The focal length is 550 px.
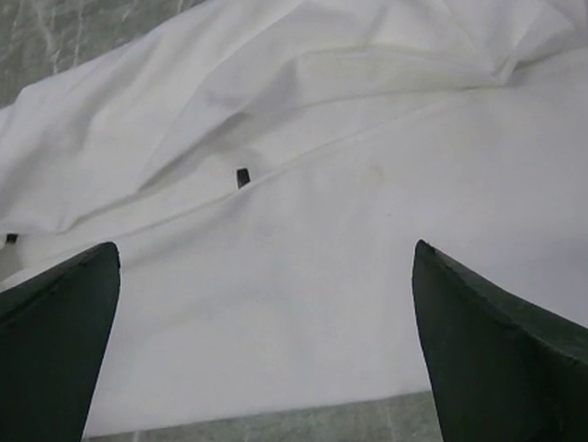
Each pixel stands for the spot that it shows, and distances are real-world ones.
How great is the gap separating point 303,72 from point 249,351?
16.2cm

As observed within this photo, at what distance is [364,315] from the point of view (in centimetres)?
29.4

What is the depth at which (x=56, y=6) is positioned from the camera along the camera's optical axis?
14.03 inches

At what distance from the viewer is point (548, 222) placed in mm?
254

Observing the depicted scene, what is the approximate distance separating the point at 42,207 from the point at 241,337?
169 millimetres

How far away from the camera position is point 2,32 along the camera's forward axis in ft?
1.23

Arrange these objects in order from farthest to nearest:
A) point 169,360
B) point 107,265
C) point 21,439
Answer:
point 169,360, point 107,265, point 21,439

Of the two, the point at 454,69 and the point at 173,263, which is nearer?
the point at 454,69

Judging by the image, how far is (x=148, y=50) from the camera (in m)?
0.33

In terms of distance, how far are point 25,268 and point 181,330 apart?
0.431ft

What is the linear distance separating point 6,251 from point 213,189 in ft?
0.57

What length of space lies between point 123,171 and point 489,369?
293mm

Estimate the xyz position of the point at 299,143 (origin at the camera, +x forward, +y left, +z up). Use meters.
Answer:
(0.301, -0.003, 0.043)

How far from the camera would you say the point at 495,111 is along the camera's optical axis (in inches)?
10.42

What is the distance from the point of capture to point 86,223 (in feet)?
1.17

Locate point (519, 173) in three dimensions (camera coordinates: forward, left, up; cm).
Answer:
(26.3, -10.8, 2.3)

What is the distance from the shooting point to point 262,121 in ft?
1.01

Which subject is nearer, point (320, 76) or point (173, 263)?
point (320, 76)

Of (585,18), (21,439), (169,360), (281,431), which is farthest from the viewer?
(169,360)

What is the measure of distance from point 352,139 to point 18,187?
9.52 inches

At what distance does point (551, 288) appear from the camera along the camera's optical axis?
24.6 centimetres

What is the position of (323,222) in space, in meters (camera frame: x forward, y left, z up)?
(0.300, -0.016, 0.000)

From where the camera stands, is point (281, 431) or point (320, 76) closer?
point (320, 76)
